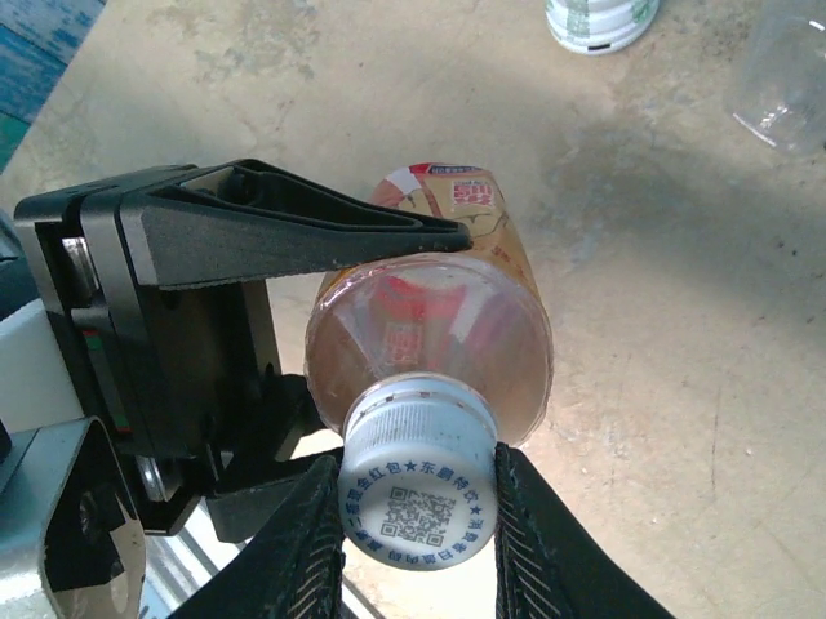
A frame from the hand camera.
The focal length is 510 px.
Planning a pinch grasp: is the white bottle cap narrower than the 3 in finger gap? -> Yes.
How much distance separates the camera from the white bottle cap? Report lengths in inches. -> It's roughly 3.3 in from the lens.
